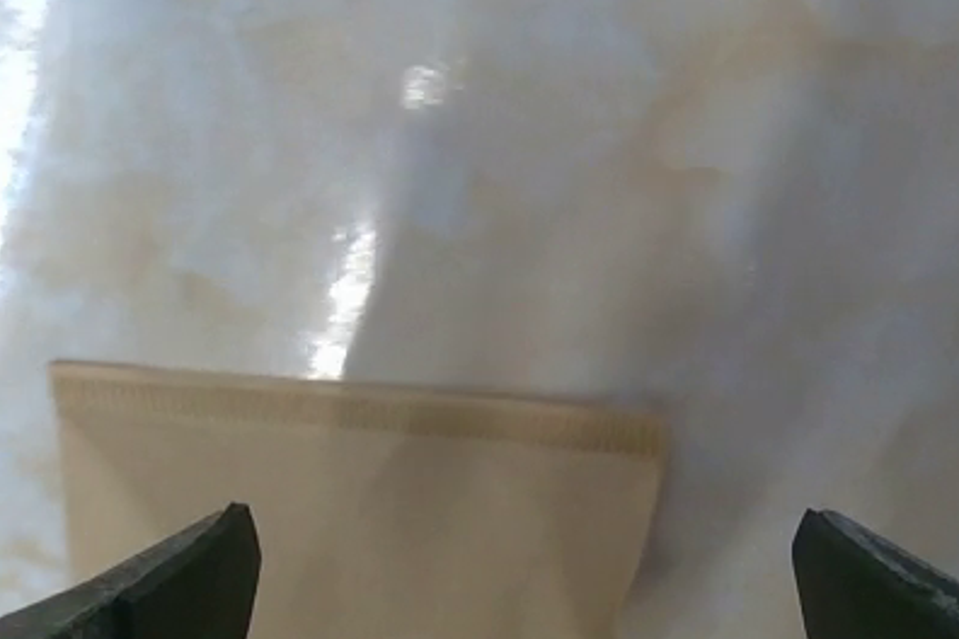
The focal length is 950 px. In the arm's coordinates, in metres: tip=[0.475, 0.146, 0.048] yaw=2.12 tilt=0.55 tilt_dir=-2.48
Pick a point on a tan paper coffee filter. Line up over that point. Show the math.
Tan paper coffee filter: pixel (449, 538)
Where the gripper would land: (536, 475)
Gap right in the image: about -0.015 m
Gap up in the image: about -0.011 m
Image right, in the arm's axes = (cos(yaw), sin(yaw)) = (cos(2.12), sin(2.12)) = (-0.522, 0.853)
Image up, in the arm's axes = (-sin(yaw), cos(yaw)) = (-0.853, -0.522)
Move = gap right * image right + gap up * image up = -0.015 * (-0.522, 0.853) + (-0.011) * (-0.853, -0.522) = (0.017, -0.007) m
Target = tip + move = (0.475, 0.146) + (0.017, -0.007) = (0.492, 0.139) m
Length of the move = sqrt(0.017^2 + (-0.007)^2) = 0.018 m
Lined up already (within 0.02 m)? 0.018 < 0.02, so yes
